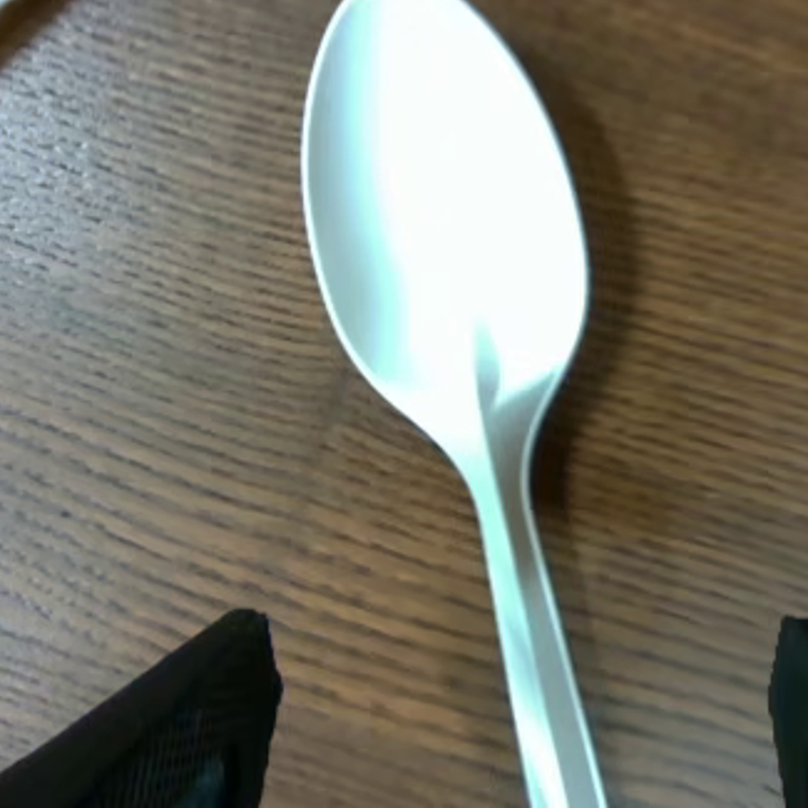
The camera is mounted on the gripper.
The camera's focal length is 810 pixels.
Tell me the sideways offset of the white spoon at x=438, y=190 relative to the end effector. In inches, please.
0.5 to the left
vertical offset of the white spoon at x=438, y=190 from the tool axis in the gripper's frame (inches)?
1.8 up
How far forward is the white spoon at x=438, y=190, measured from the fingertips along where the gripper points (inches)?
1.6
